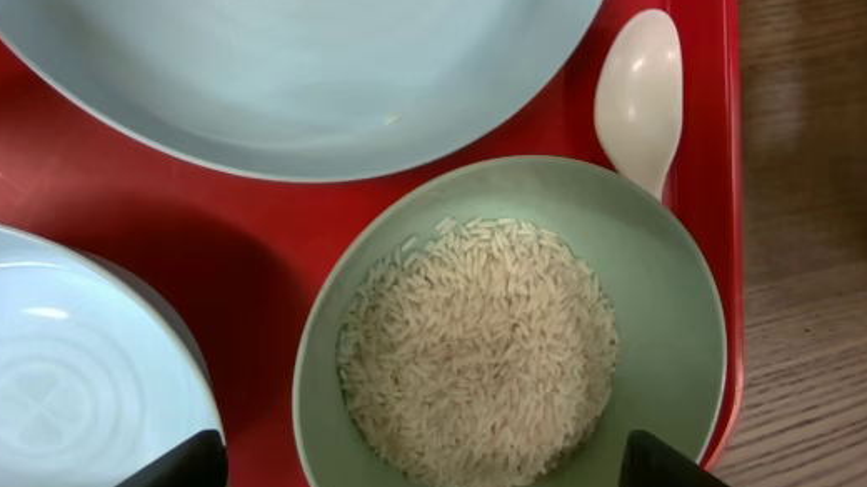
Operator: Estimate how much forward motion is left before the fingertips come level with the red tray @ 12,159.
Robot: 7.5 centimeters or so.
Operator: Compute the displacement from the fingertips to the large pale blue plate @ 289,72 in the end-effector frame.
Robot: Shift 4.1 centimeters to the left, 5.4 centimeters up and 9.7 centimeters forward.
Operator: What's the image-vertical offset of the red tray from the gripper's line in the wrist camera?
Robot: The red tray is 3.4 centimeters up.
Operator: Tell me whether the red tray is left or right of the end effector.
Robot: That's left.
